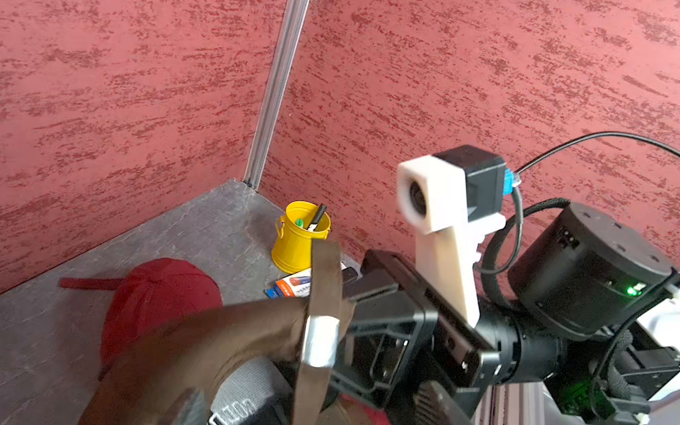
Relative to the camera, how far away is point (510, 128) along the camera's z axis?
0.661 m

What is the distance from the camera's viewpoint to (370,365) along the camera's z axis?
202 millimetres

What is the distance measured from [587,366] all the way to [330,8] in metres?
0.710

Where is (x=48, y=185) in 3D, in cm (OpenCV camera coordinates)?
(-40.7, -3.6, 44.3)

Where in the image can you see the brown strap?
[327, 284]

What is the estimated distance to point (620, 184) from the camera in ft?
2.049

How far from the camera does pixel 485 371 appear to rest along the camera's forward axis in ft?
0.589

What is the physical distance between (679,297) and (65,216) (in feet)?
2.235

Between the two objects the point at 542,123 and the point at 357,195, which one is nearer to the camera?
the point at 542,123

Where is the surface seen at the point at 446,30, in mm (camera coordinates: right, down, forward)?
(194, -314, 647)

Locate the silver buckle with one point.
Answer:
(321,339)

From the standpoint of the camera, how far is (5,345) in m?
0.414

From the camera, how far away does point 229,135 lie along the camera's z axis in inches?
30.21

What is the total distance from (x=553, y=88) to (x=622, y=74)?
0.089 meters

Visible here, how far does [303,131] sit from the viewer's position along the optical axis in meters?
0.846

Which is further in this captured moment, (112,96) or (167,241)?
(167,241)

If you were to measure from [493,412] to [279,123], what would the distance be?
2.424 ft

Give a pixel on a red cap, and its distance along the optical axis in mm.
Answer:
(154,294), 432 mm

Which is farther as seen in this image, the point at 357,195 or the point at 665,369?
the point at 357,195

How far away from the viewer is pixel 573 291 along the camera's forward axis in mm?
212
